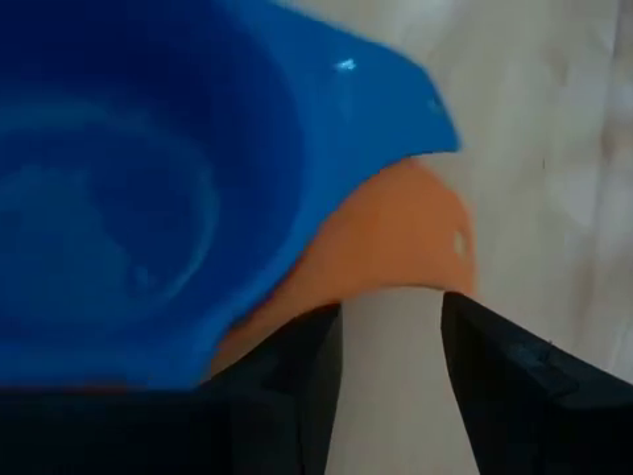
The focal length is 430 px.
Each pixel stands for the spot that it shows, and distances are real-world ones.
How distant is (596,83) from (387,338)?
0.892ft

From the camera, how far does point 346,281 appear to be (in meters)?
0.09

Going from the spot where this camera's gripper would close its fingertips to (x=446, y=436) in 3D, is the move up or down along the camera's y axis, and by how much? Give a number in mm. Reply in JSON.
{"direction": "down", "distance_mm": 50}

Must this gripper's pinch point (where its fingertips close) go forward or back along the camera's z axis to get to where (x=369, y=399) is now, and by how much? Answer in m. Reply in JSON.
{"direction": "forward", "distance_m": 0.030}

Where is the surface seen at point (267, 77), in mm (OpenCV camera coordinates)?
(-10, -34, 93)

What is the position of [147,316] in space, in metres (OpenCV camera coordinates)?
(-0.040, 0.019, 0.107)

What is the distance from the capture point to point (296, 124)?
9.0 centimetres

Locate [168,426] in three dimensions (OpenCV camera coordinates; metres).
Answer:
(-0.012, 0.016, 0.037)

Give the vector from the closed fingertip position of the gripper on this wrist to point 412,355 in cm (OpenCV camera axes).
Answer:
(1.3, 2.2, 4.3)

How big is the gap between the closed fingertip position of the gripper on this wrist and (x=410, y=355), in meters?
0.05

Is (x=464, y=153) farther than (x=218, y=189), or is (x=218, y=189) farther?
(x=464, y=153)

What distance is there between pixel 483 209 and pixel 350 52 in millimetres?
120

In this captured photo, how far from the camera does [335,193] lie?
86mm

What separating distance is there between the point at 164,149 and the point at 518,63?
222 mm

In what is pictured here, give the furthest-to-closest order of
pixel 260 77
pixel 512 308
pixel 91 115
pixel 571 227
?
pixel 571 227 > pixel 512 308 > pixel 91 115 > pixel 260 77

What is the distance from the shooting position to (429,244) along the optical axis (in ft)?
0.34

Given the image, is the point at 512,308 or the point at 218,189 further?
the point at 512,308

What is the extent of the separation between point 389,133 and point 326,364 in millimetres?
53

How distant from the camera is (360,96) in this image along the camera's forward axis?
9.6 centimetres

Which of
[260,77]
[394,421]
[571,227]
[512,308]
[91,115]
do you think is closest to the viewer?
[260,77]

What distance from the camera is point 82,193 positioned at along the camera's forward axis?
0.11 m

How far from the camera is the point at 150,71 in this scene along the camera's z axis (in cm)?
10.9

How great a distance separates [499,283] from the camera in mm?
181

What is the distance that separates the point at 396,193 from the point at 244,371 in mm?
54

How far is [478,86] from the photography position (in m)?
0.22

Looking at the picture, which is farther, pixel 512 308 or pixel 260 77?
pixel 512 308
